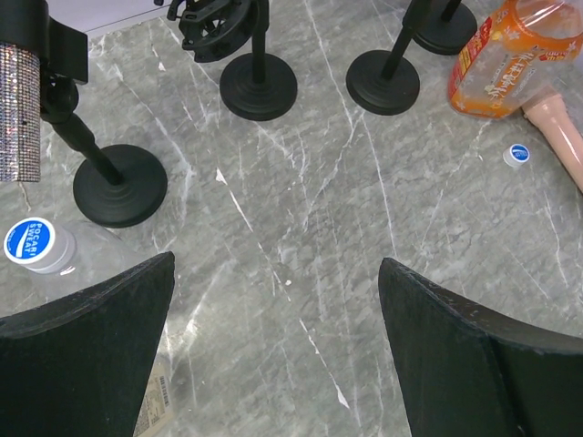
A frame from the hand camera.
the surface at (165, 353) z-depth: 38.9 centimetres
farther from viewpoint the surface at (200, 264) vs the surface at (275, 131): the surface at (275, 131)
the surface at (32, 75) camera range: 24.1 centimetres
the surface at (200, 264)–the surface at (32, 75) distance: 24.8 centimetres
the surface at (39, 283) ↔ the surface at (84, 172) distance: 22.9 centimetres
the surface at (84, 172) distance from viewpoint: 43.1 centimetres
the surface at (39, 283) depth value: 24.2 centimetres
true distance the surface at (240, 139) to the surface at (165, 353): 28.1 centimetres
